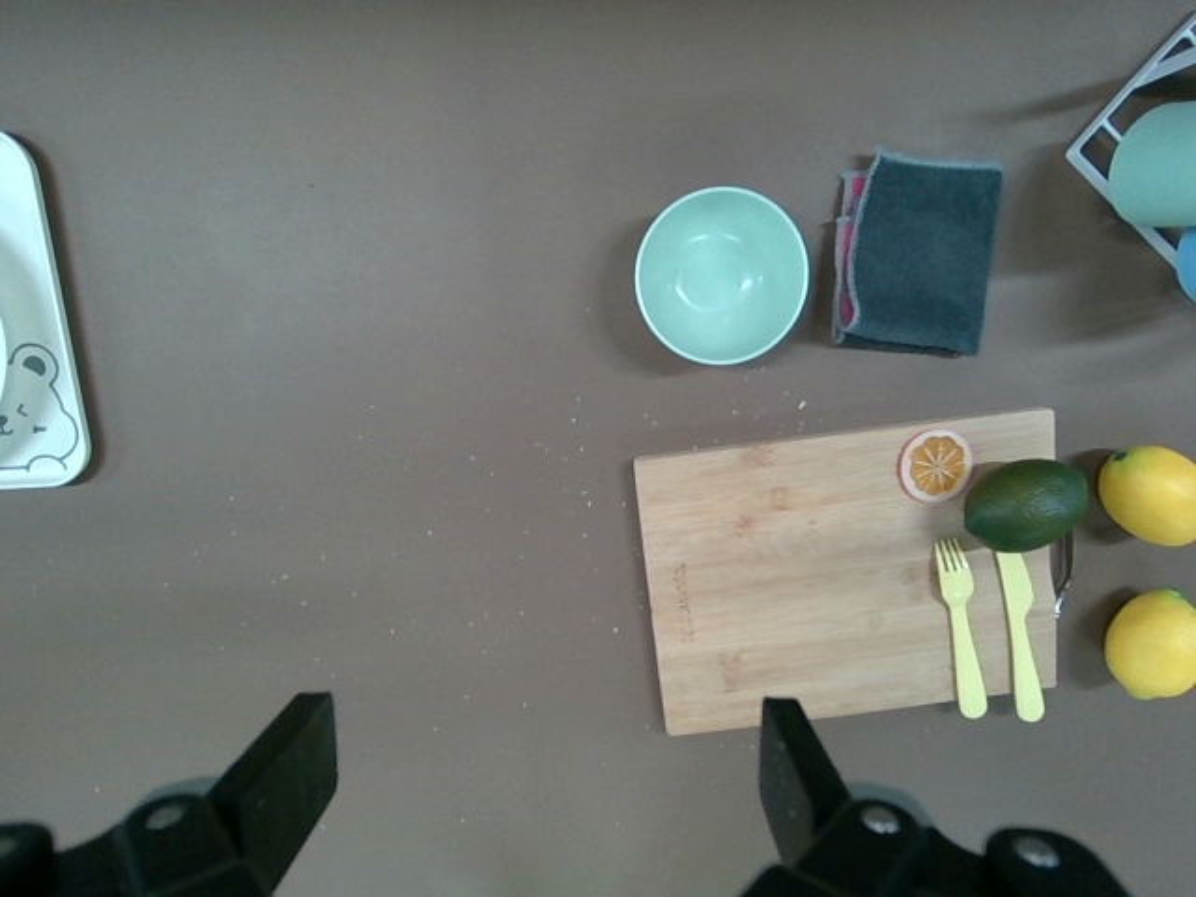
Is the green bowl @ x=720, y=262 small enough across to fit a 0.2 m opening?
yes
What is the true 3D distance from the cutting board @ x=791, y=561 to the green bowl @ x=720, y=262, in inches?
approx. 9.4 in
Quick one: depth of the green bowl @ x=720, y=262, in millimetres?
approx. 530 mm
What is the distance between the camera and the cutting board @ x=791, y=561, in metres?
approx. 0.577 m
